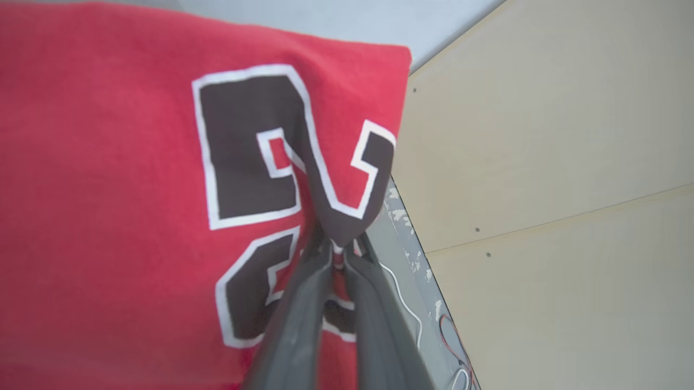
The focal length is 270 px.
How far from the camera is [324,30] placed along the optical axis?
1.753 ft

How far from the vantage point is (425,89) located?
62.7 centimetres

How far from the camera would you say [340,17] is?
0.522 metres

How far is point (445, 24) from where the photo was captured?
1.995 feet
